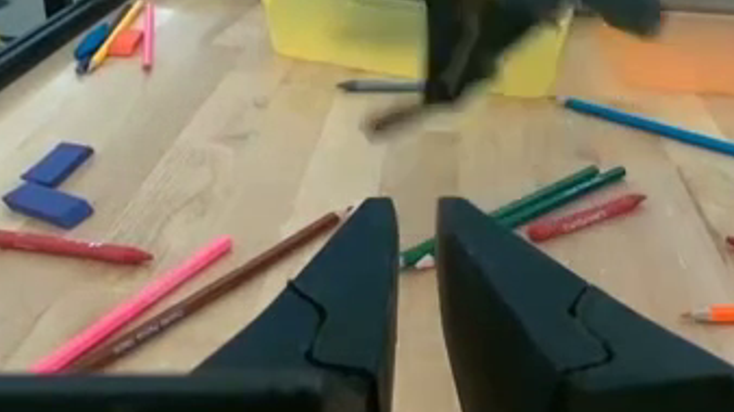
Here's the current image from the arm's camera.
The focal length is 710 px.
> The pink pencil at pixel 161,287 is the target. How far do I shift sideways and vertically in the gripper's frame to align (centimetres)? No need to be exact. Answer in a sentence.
The sideways and vertical offset from the gripper's axis to the pink pencil at pixel 161,287 is 10 cm left and 14 cm down.
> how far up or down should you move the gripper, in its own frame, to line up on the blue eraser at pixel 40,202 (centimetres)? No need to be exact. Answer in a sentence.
In the gripper's frame, the vertical correction needed to align with the blue eraser at pixel 40,202 is 13 cm down.
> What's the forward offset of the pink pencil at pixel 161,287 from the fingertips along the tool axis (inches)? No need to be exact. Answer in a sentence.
Moving straight along its axis, the tool tip reaches the level of the pink pencil at pixel 161,287 after 8 in.
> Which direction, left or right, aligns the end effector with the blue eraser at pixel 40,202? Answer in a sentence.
For alignment with the blue eraser at pixel 40,202, the direction of travel is left.
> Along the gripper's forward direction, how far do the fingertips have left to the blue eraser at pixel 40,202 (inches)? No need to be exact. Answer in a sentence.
In the gripper's forward direction, the gap from the tips to the blue eraser at pixel 40,202 measures 10 in.
